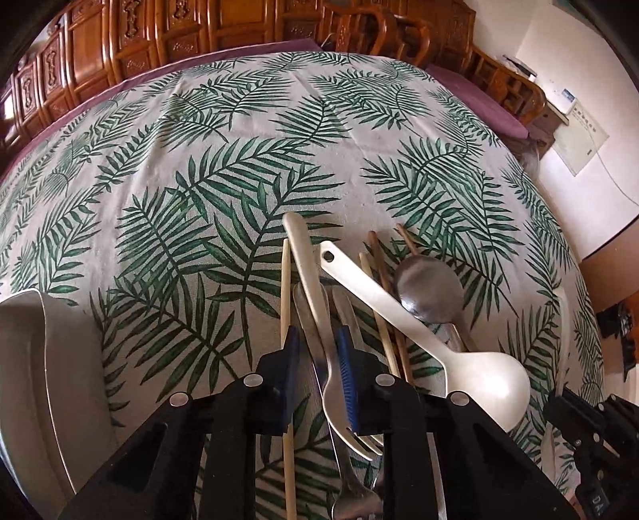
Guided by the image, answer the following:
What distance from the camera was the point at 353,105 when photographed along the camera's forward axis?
0.796 feet

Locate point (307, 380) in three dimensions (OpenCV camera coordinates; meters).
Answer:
(-0.006, 0.058, 0.123)

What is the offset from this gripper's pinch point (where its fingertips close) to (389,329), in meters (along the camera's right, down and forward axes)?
(0.042, -0.001, 0.007)

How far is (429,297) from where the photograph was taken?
143mm

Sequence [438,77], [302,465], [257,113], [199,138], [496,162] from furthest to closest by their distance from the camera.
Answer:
[438,77], [496,162], [257,113], [199,138], [302,465]

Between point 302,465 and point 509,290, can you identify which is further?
point 509,290

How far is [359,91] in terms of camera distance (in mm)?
266

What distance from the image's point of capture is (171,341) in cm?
12.1

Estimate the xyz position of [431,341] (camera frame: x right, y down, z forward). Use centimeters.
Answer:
(6.0, 3.7, 11.8)

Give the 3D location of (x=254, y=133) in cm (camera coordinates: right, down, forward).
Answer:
(-6.1, -13.0, 19.9)

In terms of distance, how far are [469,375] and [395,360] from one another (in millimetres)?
50

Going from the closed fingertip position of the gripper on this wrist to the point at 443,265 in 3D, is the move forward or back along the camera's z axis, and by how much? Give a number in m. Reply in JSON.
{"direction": "forward", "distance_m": 0.021}

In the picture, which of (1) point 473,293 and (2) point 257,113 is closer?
(1) point 473,293

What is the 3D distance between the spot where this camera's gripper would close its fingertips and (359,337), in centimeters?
2.4

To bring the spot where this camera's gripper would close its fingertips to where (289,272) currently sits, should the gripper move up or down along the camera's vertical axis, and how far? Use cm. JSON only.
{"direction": "up", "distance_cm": 3.5}

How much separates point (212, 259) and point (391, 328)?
0.118 metres

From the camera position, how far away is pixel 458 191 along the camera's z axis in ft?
0.661

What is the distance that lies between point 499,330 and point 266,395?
0.173 meters

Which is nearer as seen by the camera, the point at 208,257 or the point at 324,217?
the point at 208,257

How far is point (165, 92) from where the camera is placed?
23.9 centimetres

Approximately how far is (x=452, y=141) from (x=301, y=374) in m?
0.304

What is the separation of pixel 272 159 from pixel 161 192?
9.7 cm

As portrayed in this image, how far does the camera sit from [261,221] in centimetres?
16.0

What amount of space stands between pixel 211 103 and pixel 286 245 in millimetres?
226

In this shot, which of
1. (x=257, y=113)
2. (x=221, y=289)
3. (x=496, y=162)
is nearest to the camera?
(x=221, y=289)

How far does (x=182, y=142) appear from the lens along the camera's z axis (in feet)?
0.619

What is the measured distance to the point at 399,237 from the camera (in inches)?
6.64
